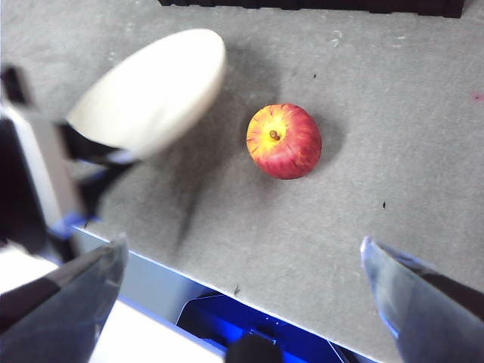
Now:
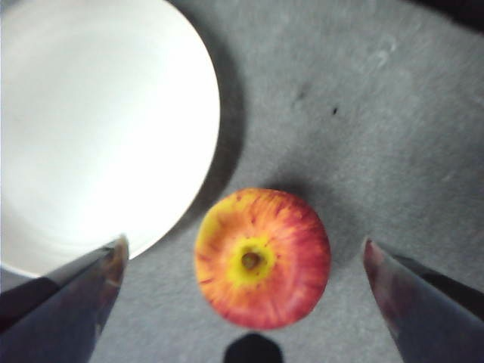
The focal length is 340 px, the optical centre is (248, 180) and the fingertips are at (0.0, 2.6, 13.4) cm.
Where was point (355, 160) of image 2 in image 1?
[331, 97]
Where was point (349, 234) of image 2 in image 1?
[336, 135]
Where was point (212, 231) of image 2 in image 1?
[252, 125]
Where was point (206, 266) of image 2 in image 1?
[252, 142]
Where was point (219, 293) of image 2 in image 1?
[261, 152]
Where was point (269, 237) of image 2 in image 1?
[280, 118]
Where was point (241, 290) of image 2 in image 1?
[272, 147]
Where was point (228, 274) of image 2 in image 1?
[264, 142]
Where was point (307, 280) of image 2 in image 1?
[302, 130]
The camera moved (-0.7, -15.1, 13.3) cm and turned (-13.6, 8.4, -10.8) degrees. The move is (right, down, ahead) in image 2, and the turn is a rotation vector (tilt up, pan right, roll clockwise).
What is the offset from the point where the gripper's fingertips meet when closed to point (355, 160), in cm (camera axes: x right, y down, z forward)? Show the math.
Match in image 1: (331, 97)
Lens distortion: small
Corrected for the turn = (331, 97) rotated by (13.6, -8.4, 10.8) degrees = (307, 23)
Parallax in y = 23 - 160 = -137 px
Pixels from centre = 23 - 180 = -157 px
Depth = (focal length · move down - pixels from centre · move ahead) / parallax = (340 · (-15.1) - (-157) · 13.3) / (-137) = (-5134 - (-2088.1)) / (-137) = -3045.9 / (-137) = 22.2 cm
Right of the camera = (x - centre x) · depth / focal length = (355 - 248) · 22.2 / 340 = 7.0 cm
Down from the camera = (y - centre y) · depth / focal length = (160 - 180) · 22.2 / 340 = -1.3 cm
Offset = (right, down, depth) - fingertips = (7.0, -1.3, 22.2) - (0.0, 2.6, 13.4) = (7.0, -3.9, 8.8) cm
Between the fingers? no
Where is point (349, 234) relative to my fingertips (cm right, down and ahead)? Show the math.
Match in image 1: (336, 135)
Lens distortion: small
Corrected for the turn = (336, 135) rotated by (13.6, -8.4, 10.8) degrees = (303, 65)
Parallax in y = 65 - 234 = -169 px
Pixels from centre = 65 - 180 = -115 px
Depth = (focal length · move down - pixels from centre · move ahead) / parallax = (340 · (-15.1) - (-115) · 13.3) / (-169) = (-5134 - (-1529.5)) / (-169) = -3604.5 / (-169) = 21.3 cm
Right of the camera = (x - centre x) · depth / focal length = (349 - 248) · 21.3 / 340 = 6.3 cm
Down from the camera = (y - centre y) · depth / focal length = (234 - 180) · 21.3 / 340 = 3.4 cm
Offset = (right, down, depth) - fingertips = (6.3, 3.4, 21.3) - (0.0, 2.6, 13.4) = (6.3, 0.8, 7.9) cm
Between the fingers? no
